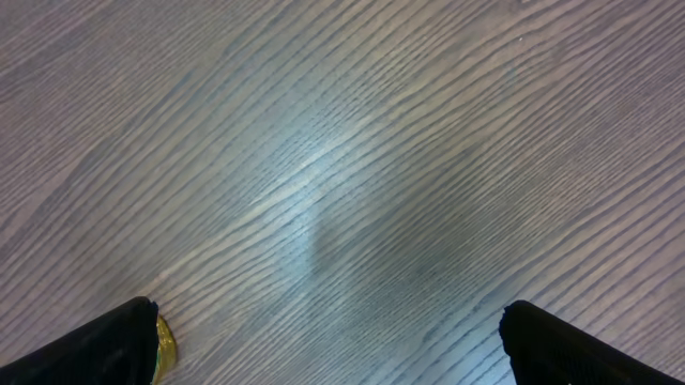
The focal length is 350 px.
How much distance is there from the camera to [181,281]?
282 mm

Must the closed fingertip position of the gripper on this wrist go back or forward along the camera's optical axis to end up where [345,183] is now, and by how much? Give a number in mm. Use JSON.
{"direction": "forward", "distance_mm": 180}

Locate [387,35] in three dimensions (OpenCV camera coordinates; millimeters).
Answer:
(39, -124, 276)

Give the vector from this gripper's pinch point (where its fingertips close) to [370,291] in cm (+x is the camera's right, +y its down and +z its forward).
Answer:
(2.5, 4.4, 17.7)

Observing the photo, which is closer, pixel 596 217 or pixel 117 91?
pixel 596 217

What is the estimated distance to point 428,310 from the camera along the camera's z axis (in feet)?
0.882

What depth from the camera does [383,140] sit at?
10.78 inches

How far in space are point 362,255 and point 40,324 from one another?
0.276 meters

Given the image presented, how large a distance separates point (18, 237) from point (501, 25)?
1.424 ft

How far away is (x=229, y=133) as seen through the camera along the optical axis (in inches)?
11.09

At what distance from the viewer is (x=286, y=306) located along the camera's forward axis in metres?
0.276

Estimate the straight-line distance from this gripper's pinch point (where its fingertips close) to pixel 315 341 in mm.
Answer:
199

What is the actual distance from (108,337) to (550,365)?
0.317ft

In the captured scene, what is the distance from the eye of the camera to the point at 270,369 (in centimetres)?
27.6

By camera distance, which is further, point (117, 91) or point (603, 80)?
point (117, 91)

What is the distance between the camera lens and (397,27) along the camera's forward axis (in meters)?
0.275

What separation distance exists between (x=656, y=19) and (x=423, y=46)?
0.177 m

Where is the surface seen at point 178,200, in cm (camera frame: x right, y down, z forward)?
(-13.2, 0.8, 28.3)

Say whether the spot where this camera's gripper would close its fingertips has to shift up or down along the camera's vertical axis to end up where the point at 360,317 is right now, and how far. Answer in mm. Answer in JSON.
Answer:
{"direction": "down", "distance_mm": 64}

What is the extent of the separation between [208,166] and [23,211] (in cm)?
16.6

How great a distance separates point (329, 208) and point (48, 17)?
29.0cm

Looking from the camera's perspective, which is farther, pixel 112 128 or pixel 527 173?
pixel 112 128

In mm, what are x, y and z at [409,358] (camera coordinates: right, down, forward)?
(55, 131, 269)

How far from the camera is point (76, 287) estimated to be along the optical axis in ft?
0.942

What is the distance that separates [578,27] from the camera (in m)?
0.267
